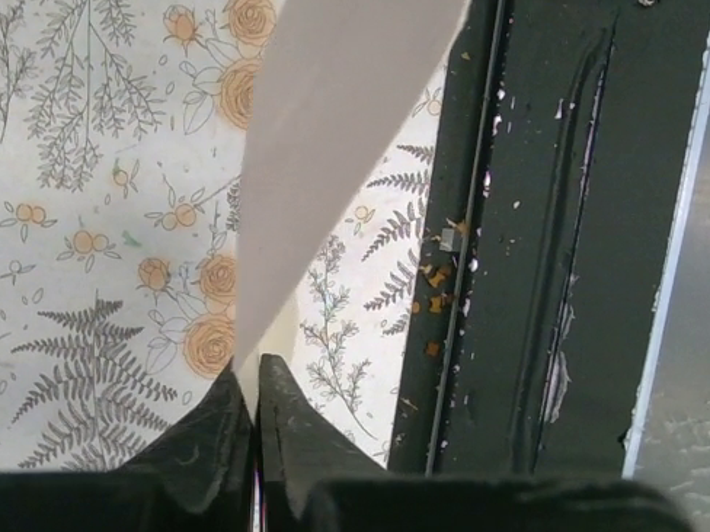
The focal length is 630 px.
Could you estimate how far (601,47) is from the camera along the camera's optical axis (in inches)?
15.25

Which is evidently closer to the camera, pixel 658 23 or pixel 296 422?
pixel 296 422

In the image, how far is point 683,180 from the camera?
407mm

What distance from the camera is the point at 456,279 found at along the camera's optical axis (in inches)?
15.68

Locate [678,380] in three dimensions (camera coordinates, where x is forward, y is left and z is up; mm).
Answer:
(424, -203, -73)

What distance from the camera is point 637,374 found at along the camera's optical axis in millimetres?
417

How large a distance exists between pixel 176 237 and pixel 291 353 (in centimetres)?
9.7

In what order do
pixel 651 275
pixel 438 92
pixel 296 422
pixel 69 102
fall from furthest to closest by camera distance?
pixel 651 275
pixel 438 92
pixel 69 102
pixel 296 422

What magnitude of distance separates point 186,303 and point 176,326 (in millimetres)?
15

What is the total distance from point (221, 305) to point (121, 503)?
0.339 m

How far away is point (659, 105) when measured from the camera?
39.8 cm

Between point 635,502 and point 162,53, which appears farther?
point 162,53

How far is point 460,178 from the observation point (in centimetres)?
38.8

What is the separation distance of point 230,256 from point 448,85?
0.162 m

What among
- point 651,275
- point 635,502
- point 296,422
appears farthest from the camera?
point 651,275

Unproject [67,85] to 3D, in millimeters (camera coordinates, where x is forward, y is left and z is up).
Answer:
(331, 159, 101)

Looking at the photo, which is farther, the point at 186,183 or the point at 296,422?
the point at 186,183

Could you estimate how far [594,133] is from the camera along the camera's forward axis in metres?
0.393

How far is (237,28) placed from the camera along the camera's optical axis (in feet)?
1.138

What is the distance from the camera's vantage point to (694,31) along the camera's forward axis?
1.300ft

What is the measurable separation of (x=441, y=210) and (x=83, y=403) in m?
0.245

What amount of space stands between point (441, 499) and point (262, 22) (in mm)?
354

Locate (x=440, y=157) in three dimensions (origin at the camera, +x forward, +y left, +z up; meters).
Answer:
(0.384, -0.049, 0.064)
